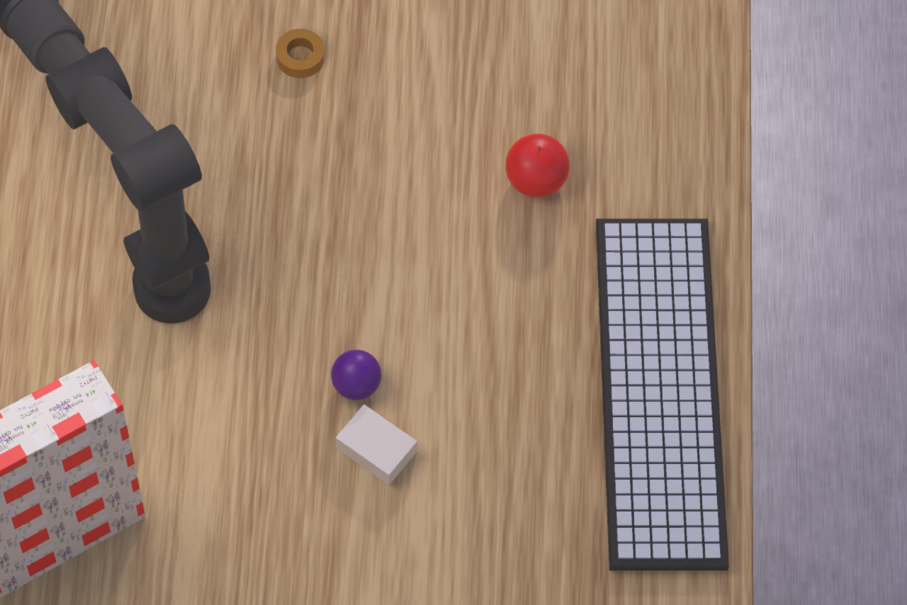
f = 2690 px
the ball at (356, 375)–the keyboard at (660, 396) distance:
1 ft
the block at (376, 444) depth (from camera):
10 ft
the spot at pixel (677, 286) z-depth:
10 ft
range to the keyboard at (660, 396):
10 ft
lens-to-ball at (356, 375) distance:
10 ft
